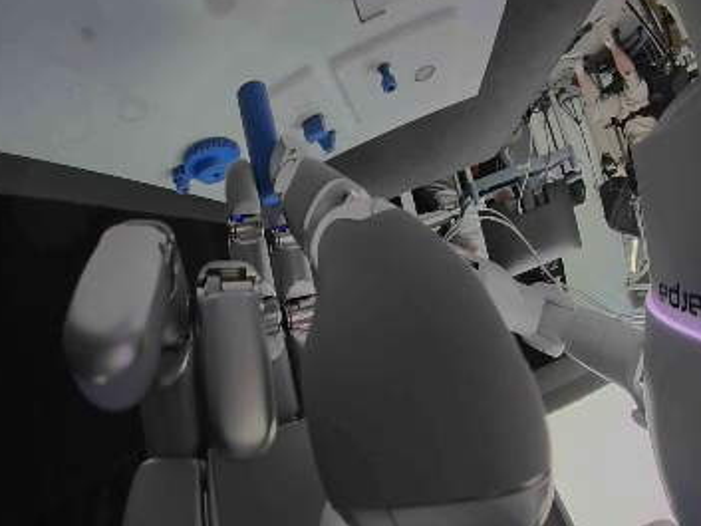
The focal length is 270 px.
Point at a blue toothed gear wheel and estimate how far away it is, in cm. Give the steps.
Position in the image: (207, 159)
Edges: (200, 142), (211, 184)
Apparent size = sqrt((211 - 200)**2 + (184 - 142)**2) = 43 px
Physical size ~ 4.1 cm
Depth = focal length * physical size / apparent size = 270 * 4.1 / 43 = 25.7 cm
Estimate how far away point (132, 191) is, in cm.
23.9
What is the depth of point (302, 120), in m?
0.247
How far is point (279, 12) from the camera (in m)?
0.138
